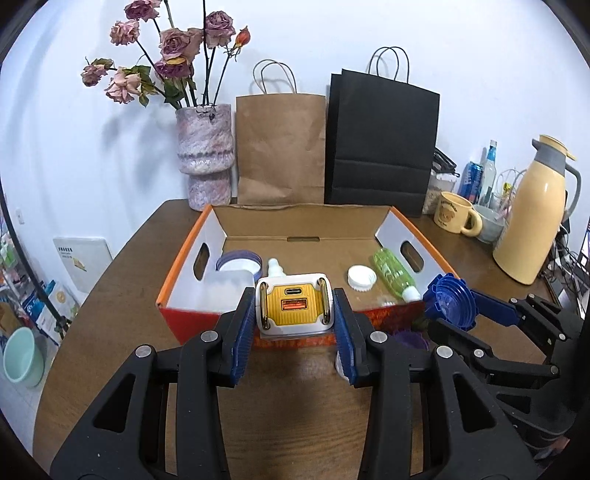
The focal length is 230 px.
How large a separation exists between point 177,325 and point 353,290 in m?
0.23

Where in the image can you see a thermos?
[531,214]

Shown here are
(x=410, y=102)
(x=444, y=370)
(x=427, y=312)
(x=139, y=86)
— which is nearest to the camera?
(x=444, y=370)

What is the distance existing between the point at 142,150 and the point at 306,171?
18.02 inches

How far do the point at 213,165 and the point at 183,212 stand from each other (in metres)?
0.14

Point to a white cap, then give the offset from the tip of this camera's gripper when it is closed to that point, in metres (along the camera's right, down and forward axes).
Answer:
(361,277), offset (0.095, 0.025, 0.170)

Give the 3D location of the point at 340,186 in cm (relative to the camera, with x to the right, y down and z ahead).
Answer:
(10.1, -10.4, 47.9)

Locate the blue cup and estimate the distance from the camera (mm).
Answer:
[448, 301], 148 mm

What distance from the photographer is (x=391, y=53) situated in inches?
16.05

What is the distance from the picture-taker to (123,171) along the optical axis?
519mm

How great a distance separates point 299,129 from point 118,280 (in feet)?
1.50

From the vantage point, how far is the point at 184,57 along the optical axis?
25.6 centimetres

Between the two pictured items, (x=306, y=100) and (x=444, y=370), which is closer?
(x=444, y=370)

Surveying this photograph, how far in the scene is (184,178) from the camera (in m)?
0.55

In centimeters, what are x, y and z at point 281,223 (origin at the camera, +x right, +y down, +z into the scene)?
(-2.1, -1.8, 39.0)

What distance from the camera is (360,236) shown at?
41.5cm

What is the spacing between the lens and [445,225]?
0.47m

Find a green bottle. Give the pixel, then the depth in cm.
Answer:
(393, 271), 29.5 cm

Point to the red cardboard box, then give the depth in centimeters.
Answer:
(192,318), 17.5 centimeters

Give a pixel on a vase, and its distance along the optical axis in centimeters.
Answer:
(205,155), 41.5 centimeters

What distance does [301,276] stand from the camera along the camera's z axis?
0.11m

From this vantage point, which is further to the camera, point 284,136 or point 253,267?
point 284,136

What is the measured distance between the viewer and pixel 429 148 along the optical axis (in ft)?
1.44
